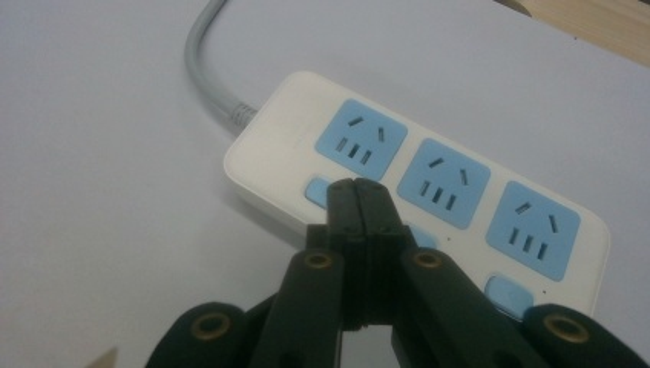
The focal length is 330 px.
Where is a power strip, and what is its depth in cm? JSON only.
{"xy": [526, 241], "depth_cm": 14.0}
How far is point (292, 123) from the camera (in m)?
0.160
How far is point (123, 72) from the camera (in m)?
0.202
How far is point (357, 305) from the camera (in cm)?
8.0
